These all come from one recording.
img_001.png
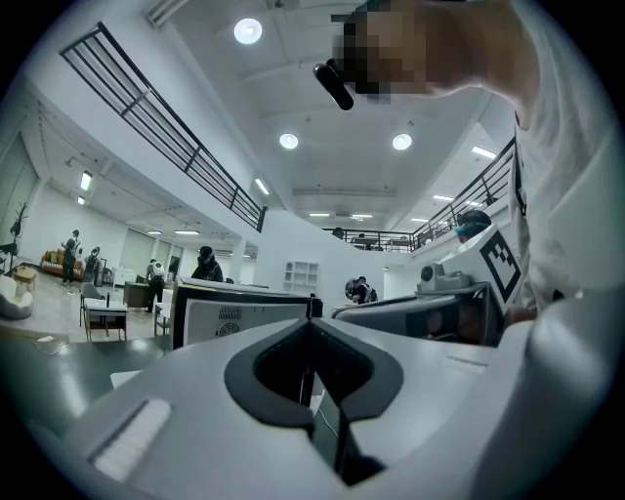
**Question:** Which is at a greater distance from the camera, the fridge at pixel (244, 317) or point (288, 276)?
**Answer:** point (288, 276)

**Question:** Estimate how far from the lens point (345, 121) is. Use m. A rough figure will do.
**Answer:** roughly 3.6 m

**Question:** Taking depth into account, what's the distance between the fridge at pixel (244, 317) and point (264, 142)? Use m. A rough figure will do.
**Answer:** roughly 5.6 m

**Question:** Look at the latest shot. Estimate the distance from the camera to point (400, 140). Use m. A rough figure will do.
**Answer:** roughly 3.0 m

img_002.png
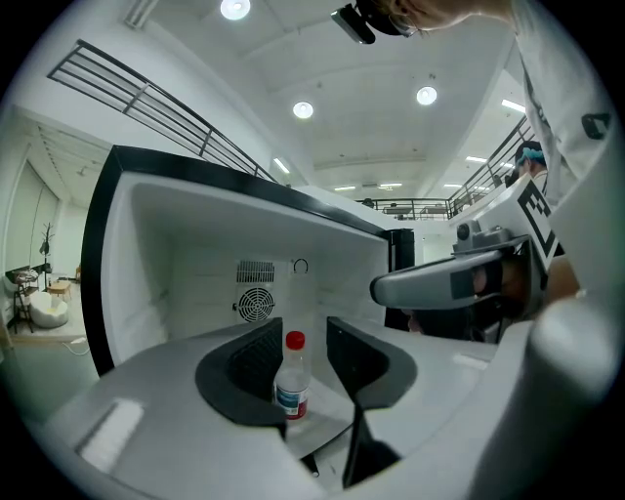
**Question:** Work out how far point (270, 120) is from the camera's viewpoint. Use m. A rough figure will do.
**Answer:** roughly 3.7 m

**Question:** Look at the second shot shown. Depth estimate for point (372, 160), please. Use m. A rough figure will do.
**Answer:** roughly 5.6 m

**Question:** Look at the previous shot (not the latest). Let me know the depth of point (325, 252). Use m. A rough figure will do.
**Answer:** roughly 4.4 m

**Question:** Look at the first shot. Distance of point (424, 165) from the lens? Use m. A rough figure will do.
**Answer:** roughly 4.2 m

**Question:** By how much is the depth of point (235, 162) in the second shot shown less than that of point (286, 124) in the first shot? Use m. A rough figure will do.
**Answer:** 0.9 m

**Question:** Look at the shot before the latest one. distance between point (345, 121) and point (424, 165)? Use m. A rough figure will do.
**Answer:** roughly 3.4 m

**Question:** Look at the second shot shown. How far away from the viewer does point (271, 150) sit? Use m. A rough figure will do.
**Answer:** roughly 4.4 m

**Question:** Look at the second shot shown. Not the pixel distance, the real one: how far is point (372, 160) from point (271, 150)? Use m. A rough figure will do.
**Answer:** roughly 4.2 m

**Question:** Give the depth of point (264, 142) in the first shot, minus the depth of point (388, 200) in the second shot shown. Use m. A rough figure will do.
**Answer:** -0.9 m

